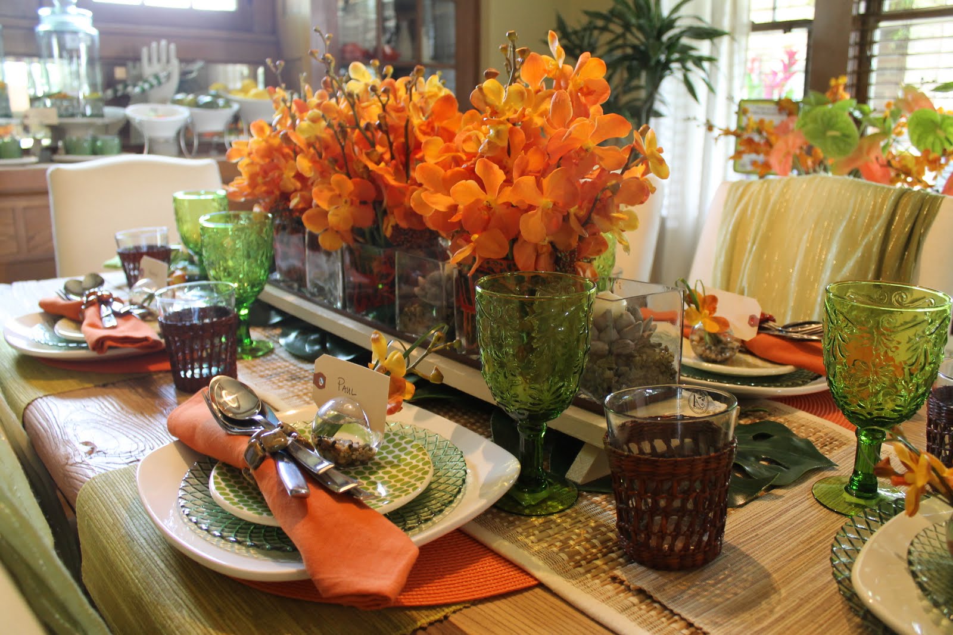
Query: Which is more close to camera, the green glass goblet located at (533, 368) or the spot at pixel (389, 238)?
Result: The green glass goblet located at (533, 368).
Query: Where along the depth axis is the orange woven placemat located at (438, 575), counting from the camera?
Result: 823 mm.
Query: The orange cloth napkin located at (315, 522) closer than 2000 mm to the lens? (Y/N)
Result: Y.
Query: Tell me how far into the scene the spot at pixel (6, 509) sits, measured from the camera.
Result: 695 mm.
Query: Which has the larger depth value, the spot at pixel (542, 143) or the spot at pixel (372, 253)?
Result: The spot at pixel (372, 253).
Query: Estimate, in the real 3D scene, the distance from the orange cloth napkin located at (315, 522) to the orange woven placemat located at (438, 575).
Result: 98 mm.
